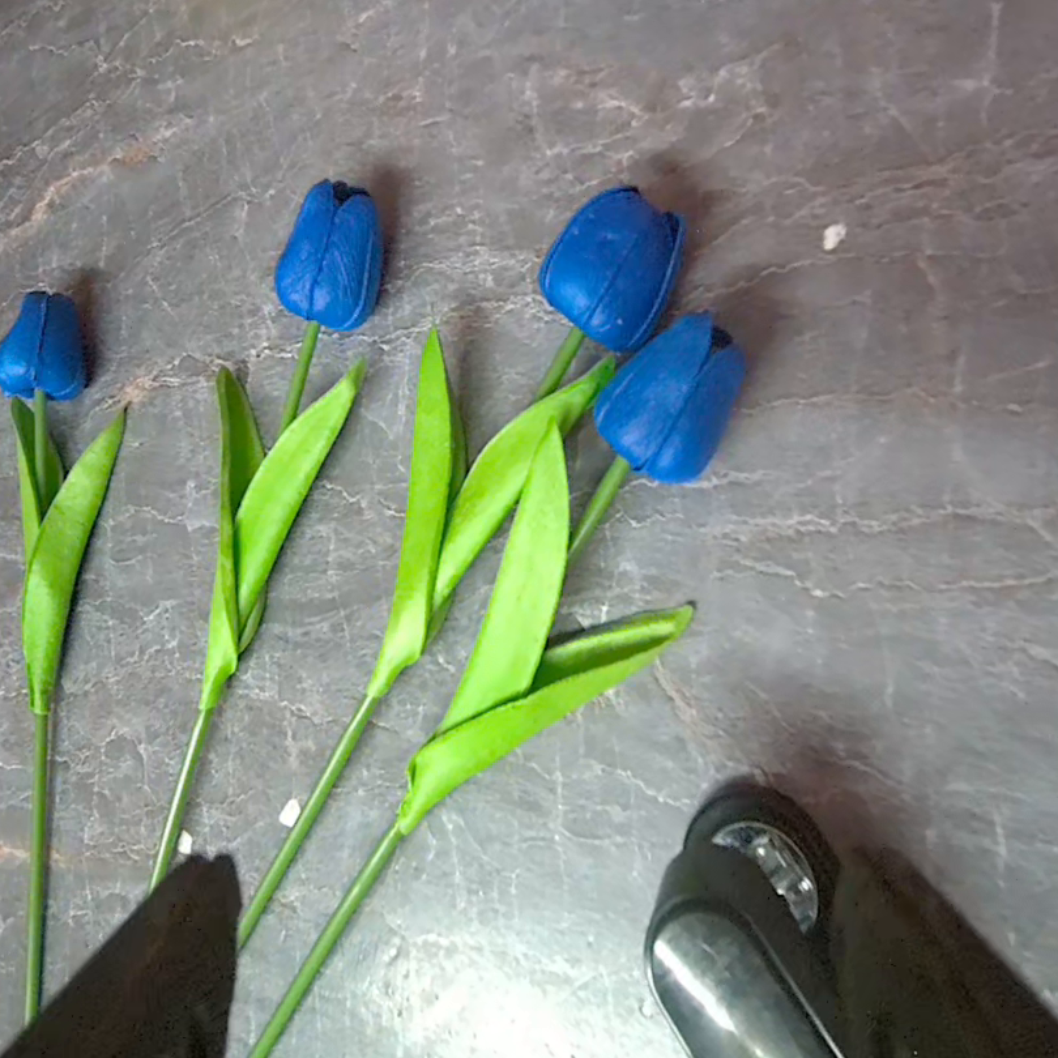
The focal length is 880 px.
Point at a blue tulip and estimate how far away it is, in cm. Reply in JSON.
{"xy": [328, 276], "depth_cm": 28.6}
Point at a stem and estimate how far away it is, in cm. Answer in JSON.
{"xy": [354, 896], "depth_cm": 26.9}
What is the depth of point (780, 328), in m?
0.248
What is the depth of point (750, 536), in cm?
24.3
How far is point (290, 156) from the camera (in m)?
0.342
